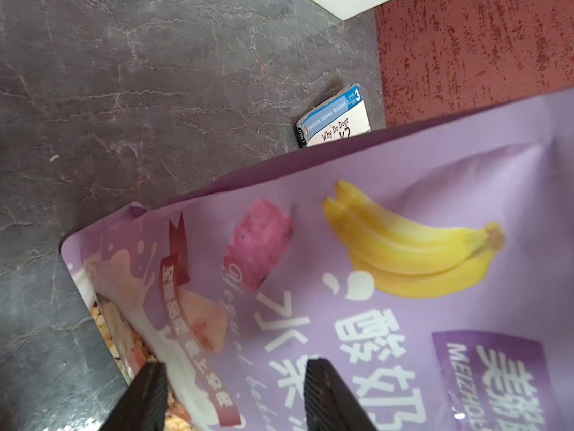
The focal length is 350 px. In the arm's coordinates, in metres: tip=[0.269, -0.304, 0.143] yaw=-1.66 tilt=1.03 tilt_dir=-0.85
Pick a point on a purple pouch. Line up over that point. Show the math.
Purple pouch: at (442, 204)
Spot straight below the gripper: (42, 321)
Offset right in the image ~ 0.017 m
Offset up in the image ~ 0.042 m
Image right, in the arm's axes = (cos(yaw), sin(yaw)) = (cos(-1.66), sin(-1.66)) = (-0.089, -0.996)
Image up, in the arm's axes = (-sin(yaw), cos(yaw)) = (0.996, -0.089)
Move = offset right * image right + offset up * image up = 0.017 * (-0.089, -0.996) + 0.042 * (0.996, -0.089) = (0.040, -0.021) m
Goal = tip + move = (0.269, -0.304) + (0.040, -0.021) = (0.309, -0.325) m
Length of the move = sqrt(0.040**2 + (-0.021)**2) = 0.045 m
Lined up before the move (within 0.02 m)? 0.045 >= 0.02, so no
